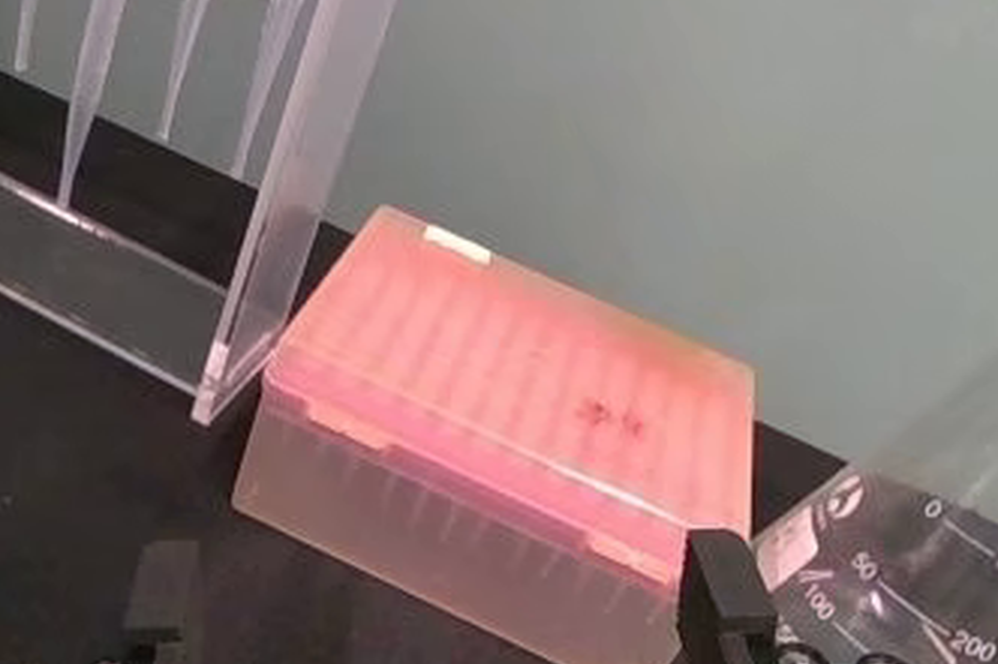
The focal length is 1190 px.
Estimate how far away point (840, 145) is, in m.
0.664
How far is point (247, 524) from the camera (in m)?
0.292
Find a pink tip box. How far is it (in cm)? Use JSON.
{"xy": [485, 437], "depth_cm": 26.6}
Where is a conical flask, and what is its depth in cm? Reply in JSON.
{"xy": [960, 551], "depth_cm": 25.2}
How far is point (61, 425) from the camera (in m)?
0.303
